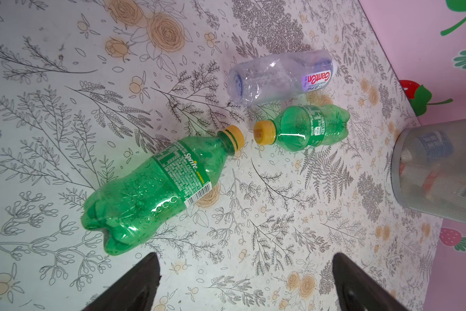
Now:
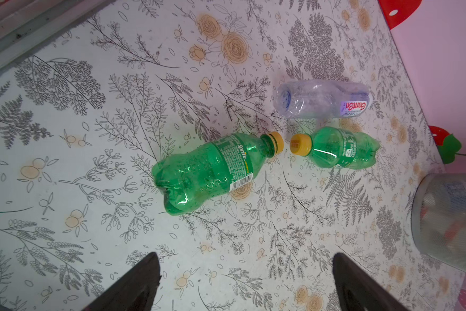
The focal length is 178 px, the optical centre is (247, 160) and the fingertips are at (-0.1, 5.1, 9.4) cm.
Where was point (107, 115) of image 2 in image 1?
[10, 151]
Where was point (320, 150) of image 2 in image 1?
[287, 134]
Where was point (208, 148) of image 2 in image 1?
[149, 166]
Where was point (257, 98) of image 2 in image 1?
[207, 89]
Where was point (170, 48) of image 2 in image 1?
[77, 47]
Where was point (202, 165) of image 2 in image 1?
[149, 185]
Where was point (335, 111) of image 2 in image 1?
[298, 87]
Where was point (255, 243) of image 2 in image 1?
[235, 246]
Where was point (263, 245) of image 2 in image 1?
[244, 246]
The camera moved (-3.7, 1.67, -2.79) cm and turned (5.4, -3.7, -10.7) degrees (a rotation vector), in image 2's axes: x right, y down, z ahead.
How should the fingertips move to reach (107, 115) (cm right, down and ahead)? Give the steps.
Same point in image 1: (10, 151)
Lens distortion: small
Without the rotation = (10, 151) rotated by (-5.4, 3.7, 10.7) degrees = (45, 129)
Parallax in x = 45 - 107 = -62 px
Pixels from centre = 45 - 247 = -202 px
Depth = (focal length · move right - pixels from centre · move ahead) / parallax = (178 · (-3.7) - (-202) · (-2.79)) / (-62) = (-658.6 - 563.58) / (-62) = -1222.18 / (-62) = 19.7 cm
Right of the camera ≈ -15.4 cm
Down from the camera ≈ -4.7 cm
From the fingertips = (right, down, depth) - fingertips = (-15.4, -4.7, 19.7) - (-0.1, 5.1, 9.4) = (-15.3, -9.8, 10.3) cm
Would the fingertips close on that exact spot? no
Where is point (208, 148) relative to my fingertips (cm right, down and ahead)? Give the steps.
Same point in image 1: (149, 166)
Lens distortion: small
Without the rotation = (149, 166) rotated by (-5.4, 3.7, 10.7) degrees = (162, 166)
Parallax in x = 162 - 208 = -46 px
Pixels from centre = 162 - 247 = -85 px
Depth = (focal length · move right - pixels from centre · move ahead) / parallax = (178 · (-3.7) - (-85) · (-2.79)) / (-46) = (-658.6 - 237.15) / (-46) = -895.75 / (-46) = 19.5 cm
Right of the camera = (x - centre x) · depth / focal length = (208 - 247) · 19.5 / 178 = -4.3 cm
Down from the camera = (y - centre y) · depth / focal length = (148 - 160) · 19.5 / 178 = -1.3 cm
From the fingertips = (right, down, depth) - fingertips = (-4.3, -1.3, 19.5) - (-0.1, 5.1, 9.4) = (-4.2, -6.4, 10.1) cm
Would the fingertips close on that exact spot? no
